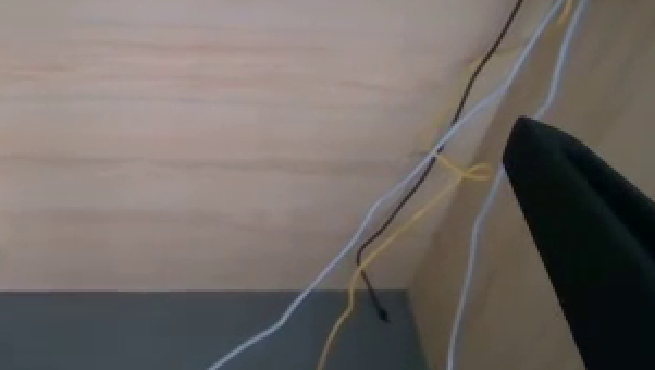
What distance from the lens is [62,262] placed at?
105.4 cm

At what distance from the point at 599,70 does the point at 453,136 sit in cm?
22.5

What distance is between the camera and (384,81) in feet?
3.01

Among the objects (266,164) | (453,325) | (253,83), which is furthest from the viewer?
(453,325)

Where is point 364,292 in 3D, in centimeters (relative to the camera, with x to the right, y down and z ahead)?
(5.4, 18.3, 123.4)

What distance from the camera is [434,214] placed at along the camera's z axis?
1.11 metres

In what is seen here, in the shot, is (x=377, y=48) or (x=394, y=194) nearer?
(x=377, y=48)

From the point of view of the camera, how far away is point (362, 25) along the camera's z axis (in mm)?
846

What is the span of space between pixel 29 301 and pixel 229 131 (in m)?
0.45

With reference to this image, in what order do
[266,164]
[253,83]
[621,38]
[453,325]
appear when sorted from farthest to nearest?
[453,325] → [266,164] → [253,83] → [621,38]

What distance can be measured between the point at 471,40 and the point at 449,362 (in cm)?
49.2

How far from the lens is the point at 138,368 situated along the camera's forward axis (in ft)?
3.48

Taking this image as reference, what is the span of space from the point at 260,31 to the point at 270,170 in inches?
9.42

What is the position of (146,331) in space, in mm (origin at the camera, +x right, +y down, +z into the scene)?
(-285, 234, 1095)

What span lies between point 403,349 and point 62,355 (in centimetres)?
54.0

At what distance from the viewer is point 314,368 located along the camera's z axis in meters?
1.13

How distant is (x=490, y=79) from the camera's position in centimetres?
93.3

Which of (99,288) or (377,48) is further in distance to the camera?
(99,288)

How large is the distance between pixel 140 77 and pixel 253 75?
0.14 metres

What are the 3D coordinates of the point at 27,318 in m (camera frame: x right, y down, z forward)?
(-0.470, 0.214, 1.056)

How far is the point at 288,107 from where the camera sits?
3.006ft

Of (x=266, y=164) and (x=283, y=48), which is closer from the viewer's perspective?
(x=283, y=48)

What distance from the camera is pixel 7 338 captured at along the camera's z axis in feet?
3.38
